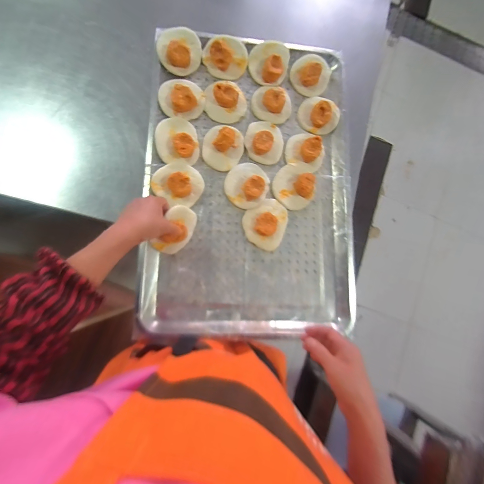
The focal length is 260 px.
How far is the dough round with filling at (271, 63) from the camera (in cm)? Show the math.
Edges: (268, 40), (268, 85)
Real span: about 9.2 cm
Apparent span = 85 - 40 = 45 px
Depth = focal length * real span / apparent span = 260 * 9.2 / 45 = 53.2 cm
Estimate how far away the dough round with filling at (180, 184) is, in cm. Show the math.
Edges: (149, 184), (204, 184)
Real span: about 9.9 cm
Apparent span = 204 - 149 = 55 px
Depth = focal length * real span / apparent span = 260 * 9.9 / 55 = 46.8 cm
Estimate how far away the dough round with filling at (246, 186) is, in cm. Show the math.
Edges: (246, 162), (246, 210)
Real span: about 8.8 cm
Apparent span = 210 - 162 = 48 px
Depth = focal length * real span / apparent span = 260 * 8.8 / 48 = 47.7 cm
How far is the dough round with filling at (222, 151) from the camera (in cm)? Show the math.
Edges: (222, 125), (222, 172)
Real span: about 8.8 cm
Apparent span = 172 - 125 = 47 px
Depth = focal length * real span / apparent span = 260 * 8.8 / 47 = 48.7 cm
